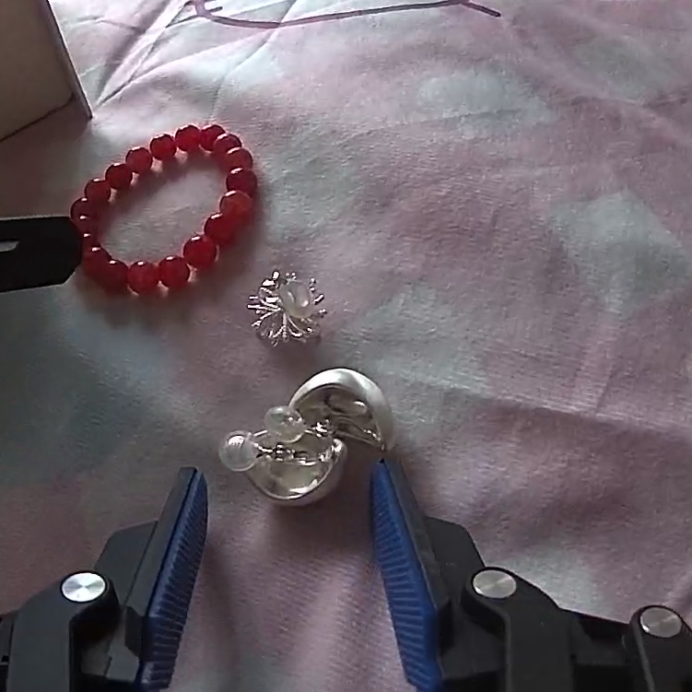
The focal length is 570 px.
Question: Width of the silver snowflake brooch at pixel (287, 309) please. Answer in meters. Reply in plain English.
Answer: The span of the silver snowflake brooch at pixel (287, 309) from edge to edge is 0.020 meters.

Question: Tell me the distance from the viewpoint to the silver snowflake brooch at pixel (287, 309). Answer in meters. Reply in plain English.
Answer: In camera coordinates, the silver snowflake brooch at pixel (287, 309) has a depth of 0.148 meters.

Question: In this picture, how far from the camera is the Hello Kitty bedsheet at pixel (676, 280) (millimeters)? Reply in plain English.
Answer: The distance between the lens and the Hello Kitty bedsheet at pixel (676, 280) is 124 millimeters.

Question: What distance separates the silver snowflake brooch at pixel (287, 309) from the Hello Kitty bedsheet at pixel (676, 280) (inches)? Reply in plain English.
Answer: The distance from the silver snowflake brooch at pixel (287, 309) to the Hello Kitty bedsheet at pixel (676, 280) is 4.1 inches.

